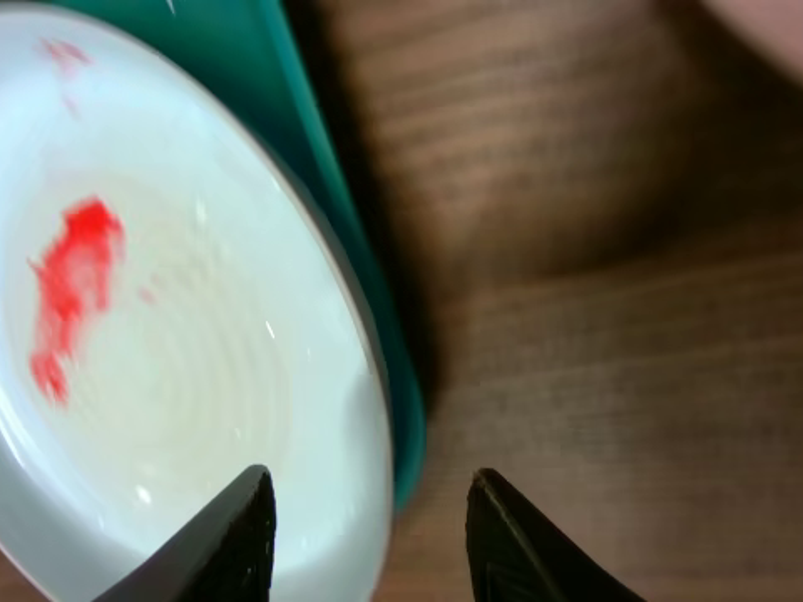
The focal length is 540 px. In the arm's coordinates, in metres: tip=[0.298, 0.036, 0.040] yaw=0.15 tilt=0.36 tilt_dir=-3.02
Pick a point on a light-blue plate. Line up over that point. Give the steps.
Light-blue plate: at (173, 335)
Where the gripper would land: (439, 362)
Offset right in the picture ≈ -0.071 m
Offset up in the picture ≈ 0.001 m
Picture right, in the arm's axes = (cos(yaw), sin(yaw)) = (cos(0.15), sin(0.15)) = (0.989, 0.149)
Picture up, in the arm's axes = (-sin(yaw), cos(yaw)) = (-0.149, 0.989)
Move = offset right * picture right + offset up * picture up = -0.071 * (0.989, 0.149) + 0.001 * (-0.149, 0.989) = (-0.070, -0.010) m
Goal = tip + move = (0.298, 0.036) + (-0.070, -0.010) = (0.228, 0.026) m
Distance to move = sqrt((-0.070)^2 + (-0.010)^2) = 0.071 m
Lined up before moving (within 0.02 m)? 0.071 >= 0.02, so no
